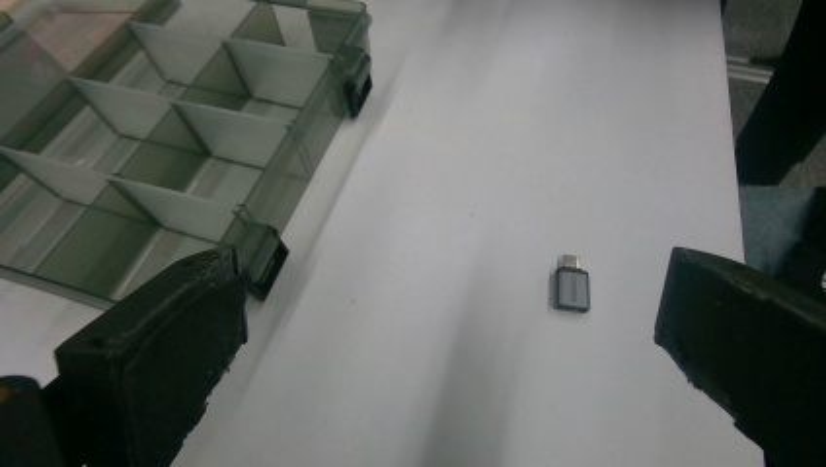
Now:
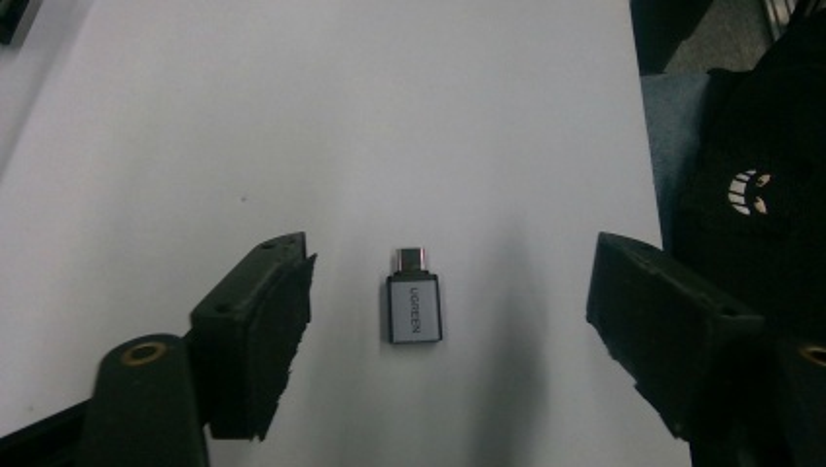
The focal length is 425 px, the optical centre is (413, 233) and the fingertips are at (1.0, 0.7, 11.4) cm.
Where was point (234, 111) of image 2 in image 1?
[468, 165]
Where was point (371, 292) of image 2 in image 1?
[544, 277]
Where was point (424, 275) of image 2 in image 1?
[579, 271]
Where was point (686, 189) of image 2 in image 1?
[782, 274]
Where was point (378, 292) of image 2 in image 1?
[549, 278]
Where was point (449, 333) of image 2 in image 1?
[592, 307]
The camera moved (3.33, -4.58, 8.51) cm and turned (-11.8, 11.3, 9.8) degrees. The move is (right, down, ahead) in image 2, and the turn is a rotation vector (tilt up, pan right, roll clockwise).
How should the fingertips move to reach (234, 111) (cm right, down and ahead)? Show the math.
In image 1: (468, 165)
Lens distortion: small
Without the rotation = (468, 165) rotated by (11.8, -11.3, -9.8) degrees = (364, 70)
Parallax in x = 364 - 234 = 130 px
Pixels from centre = 364 - 413 = -49 px
Depth = (focal length * move right - pixels from centre * move ahead) / parallax = (425 * 3.33 - (-49) * 8.51) / 130 = (1415.25 - (-416.99)) / 130 = 1832.24 / 130 = 14.1 cm
Right of the camera = (x - centre x) * depth / focal length = (234 - 413) * 14.1 / 425 = -5.9 cm
Down from the camera = (y - centre y) * depth / focal length = (111 - 233) * 14.1 / 425 = -4.0 cm
From the fingertips = (right, down, depth) - fingertips = (-5.9, -4.0, 14.1) - (1.0, 0.7, 11.4) = (-6.9, -4.7, 2.7) cm
Would closing now pinch that exact spot? no
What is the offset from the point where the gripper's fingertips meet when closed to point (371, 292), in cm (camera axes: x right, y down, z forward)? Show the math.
In image 1: (544, 277)
Lens distortion: small
Without the rotation = (544, 277) rotated by (11.8, -11.3, -9.8) degrees = (455, 174)
Parallax in y = 174 - 292 = -118 px
Pixels from centre = 174 - 233 = -59 px
Depth = (focal length * move down - pixels from centre * move ahead) / parallax = (425 * (-4.58) - (-59) * 8.51) / (-118) = (-1946.5 - (-502.09)) / (-118) = -1444.41 / (-118) = 12.2 cm
Right of the camera = (x - centre x) * depth / focal length = (371 - 413) * 12.2 / 425 = -1.2 cm
Down from the camera = (y - centre y) * depth / focal length = (292 - 233) * 12.2 / 425 = 1.7 cm
From the fingertips = (right, down, depth) - fingertips = (-1.2, 1.7, 12.2) - (1.0, 0.7, 11.4) = (-2.2, 1.0, 0.8) cm
Would closing now pinch that exact spot? maybe
